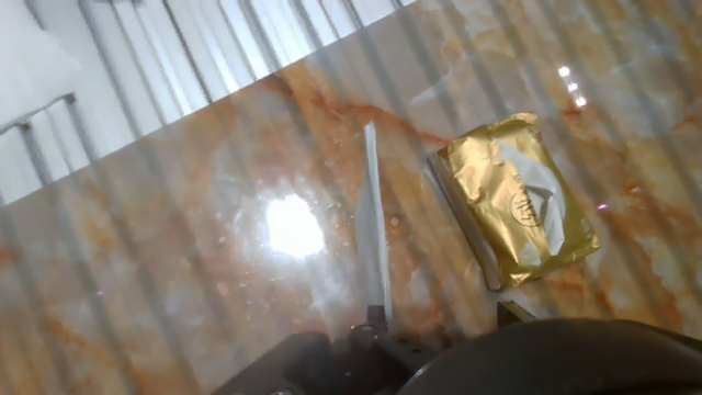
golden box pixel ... x=516, y=201
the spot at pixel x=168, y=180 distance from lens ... 45.4 cm
